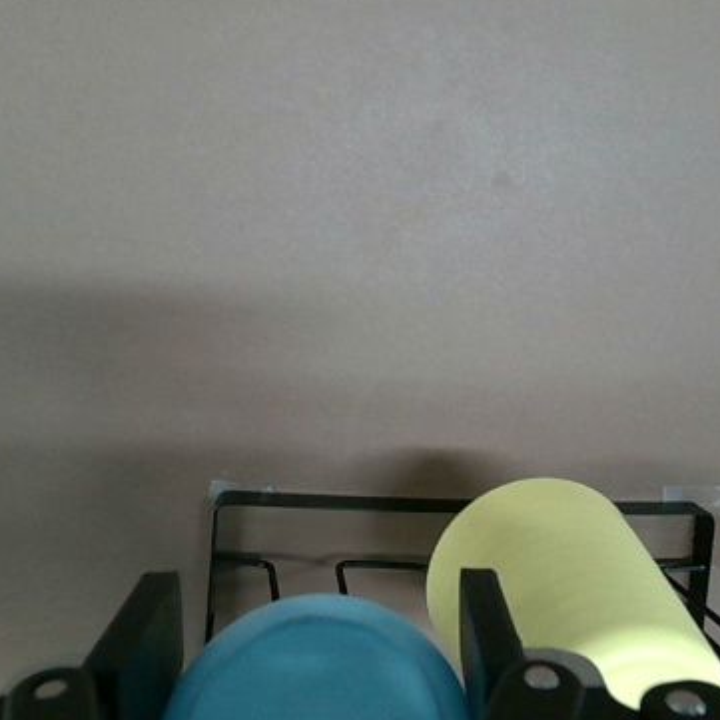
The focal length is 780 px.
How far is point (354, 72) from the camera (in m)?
0.32
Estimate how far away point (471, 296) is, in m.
0.34
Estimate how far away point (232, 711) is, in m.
0.12
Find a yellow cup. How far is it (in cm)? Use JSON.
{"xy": [573, 585], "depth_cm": 21.4}
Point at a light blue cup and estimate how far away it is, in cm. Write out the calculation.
Location: (314, 695)
Edges: (174, 689), (461, 689)
Size in pixels = 461 - 174 = 287 px
Physical size ≈ 4.9 cm
Depth = focal length × physical size / size in pixels = 780 × 4.9 / 287 = 13.3 cm
